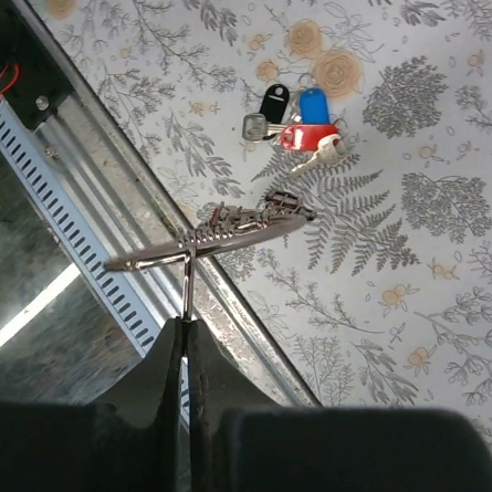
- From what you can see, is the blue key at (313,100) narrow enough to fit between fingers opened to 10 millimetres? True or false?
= false
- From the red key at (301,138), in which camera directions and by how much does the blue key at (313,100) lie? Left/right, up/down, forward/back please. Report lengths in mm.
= 9 to the right, then 31 up, then 8 back
